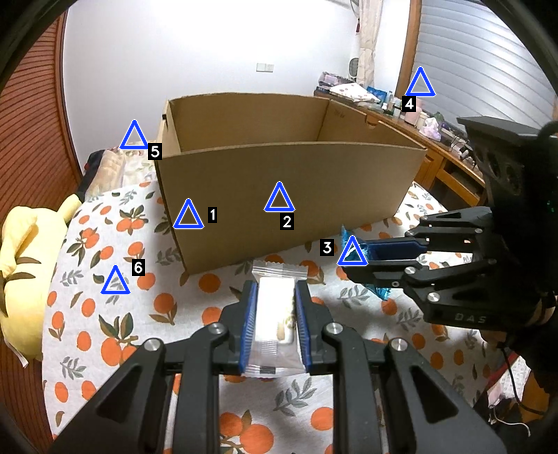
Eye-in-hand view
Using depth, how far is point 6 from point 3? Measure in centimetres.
Approximately 22.8 cm.
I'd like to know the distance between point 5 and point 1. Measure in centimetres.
Roughly 202.6 cm in a straight line.
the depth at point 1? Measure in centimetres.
14.3 cm.
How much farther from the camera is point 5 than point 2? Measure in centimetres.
Point 5 is farther by 131.9 cm.
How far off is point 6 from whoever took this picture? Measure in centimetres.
The depth is 17.2 cm.
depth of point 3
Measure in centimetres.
Point 3 sits about 15.4 cm away.
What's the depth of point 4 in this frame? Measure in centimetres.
Its depth is about 122.1 cm.
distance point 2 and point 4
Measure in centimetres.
That's roughly 208.8 cm.
